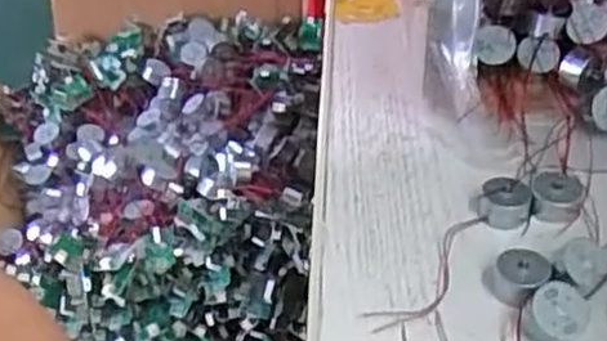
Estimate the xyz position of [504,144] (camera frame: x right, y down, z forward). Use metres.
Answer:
(0.105, -0.013, 0.453)

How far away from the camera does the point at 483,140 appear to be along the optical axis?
460 millimetres

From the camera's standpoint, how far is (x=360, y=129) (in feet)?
1.561

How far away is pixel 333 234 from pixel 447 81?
0.346 feet

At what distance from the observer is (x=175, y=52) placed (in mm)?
803

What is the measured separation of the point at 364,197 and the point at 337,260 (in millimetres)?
46

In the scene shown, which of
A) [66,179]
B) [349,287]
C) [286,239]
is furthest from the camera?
[66,179]

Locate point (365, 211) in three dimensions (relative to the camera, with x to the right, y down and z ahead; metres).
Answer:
(0.030, 0.020, 0.420)

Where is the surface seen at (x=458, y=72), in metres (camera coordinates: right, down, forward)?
(0.081, -0.051, 0.454)

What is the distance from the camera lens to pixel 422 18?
1.854ft

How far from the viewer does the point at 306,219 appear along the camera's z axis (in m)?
0.558

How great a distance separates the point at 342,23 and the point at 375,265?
9.14 inches

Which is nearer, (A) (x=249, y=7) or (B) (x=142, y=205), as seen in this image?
(B) (x=142, y=205)

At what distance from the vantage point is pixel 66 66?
2.728 feet

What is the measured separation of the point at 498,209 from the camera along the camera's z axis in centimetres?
40.7

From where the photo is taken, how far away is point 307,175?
66.5cm

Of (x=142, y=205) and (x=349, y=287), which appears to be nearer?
(x=349, y=287)

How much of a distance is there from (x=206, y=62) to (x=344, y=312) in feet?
1.533

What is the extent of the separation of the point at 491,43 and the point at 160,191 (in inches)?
10.69

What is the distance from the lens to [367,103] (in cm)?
49.6

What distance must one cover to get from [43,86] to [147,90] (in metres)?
0.120

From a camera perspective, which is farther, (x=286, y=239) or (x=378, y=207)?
(x=286, y=239)

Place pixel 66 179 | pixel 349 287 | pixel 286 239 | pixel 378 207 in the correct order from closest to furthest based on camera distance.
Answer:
pixel 349 287
pixel 378 207
pixel 286 239
pixel 66 179
